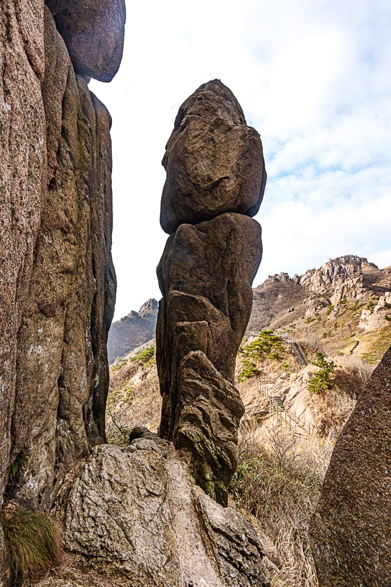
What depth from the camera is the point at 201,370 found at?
5352 mm

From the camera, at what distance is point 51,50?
390cm

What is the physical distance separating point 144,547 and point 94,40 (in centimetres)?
687

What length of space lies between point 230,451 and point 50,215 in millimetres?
4037

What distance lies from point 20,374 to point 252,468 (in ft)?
16.6

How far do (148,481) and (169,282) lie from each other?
3844mm

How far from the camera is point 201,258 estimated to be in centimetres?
650

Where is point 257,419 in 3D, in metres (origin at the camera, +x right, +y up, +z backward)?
(2.18, -4.43, -11.18)

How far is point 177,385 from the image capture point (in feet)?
18.3

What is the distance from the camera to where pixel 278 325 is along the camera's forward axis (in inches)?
1583

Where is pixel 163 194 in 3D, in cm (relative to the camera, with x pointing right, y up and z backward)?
(-75, 235, -754)

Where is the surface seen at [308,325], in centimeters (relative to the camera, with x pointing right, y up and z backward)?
(1233, -348, -3475)

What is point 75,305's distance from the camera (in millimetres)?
4055

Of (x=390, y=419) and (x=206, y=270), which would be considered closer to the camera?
(x=390, y=419)

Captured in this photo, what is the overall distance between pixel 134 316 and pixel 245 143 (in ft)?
127

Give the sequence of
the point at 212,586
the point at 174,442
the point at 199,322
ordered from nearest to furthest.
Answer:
the point at 212,586 → the point at 174,442 → the point at 199,322

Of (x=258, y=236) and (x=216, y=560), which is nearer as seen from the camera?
(x=216, y=560)

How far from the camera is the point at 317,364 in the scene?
12.6 metres

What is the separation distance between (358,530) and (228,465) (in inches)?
101

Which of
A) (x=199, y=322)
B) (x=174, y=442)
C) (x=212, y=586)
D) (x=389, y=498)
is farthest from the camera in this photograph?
(x=199, y=322)

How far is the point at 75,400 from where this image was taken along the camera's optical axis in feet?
12.6

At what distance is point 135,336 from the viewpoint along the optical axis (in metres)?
42.0

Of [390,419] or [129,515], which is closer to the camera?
[390,419]
